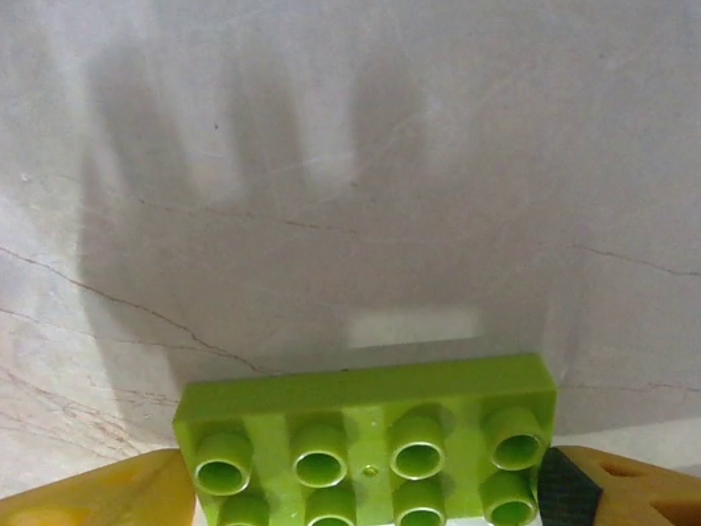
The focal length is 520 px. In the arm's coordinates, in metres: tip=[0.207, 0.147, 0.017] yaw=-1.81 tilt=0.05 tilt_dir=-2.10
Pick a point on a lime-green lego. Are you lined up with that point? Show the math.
Lime-green lego: pixel (413, 447)
Going straight down, the gripper lands at: (367, 476)
Offset right in the picture ≈ 0.007 m
Offset up in the picture ≈ 0.008 m
Picture right, in the arm's axes = (cos(yaw), sin(yaw)) = (cos(-1.81), sin(-1.81)) = (-0.237, -0.972)
Picture up, in the arm's axes = (-sin(yaw), cos(yaw)) = (0.972, -0.237)
Move = offset right × picture right + offset up × picture up = 0.007 × (-0.237, -0.972) + 0.008 × (0.972, -0.237) = (0.006, -0.009) m
Goal = tip + move = (0.207, 0.147) + (0.006, -0.009) = (0.213, 0.138) m
Length of the move = √(0.006² + (-0.009)²) = 0.011 m
Lined up (within 0.02 m)? 0.011 < 0.02, so yes
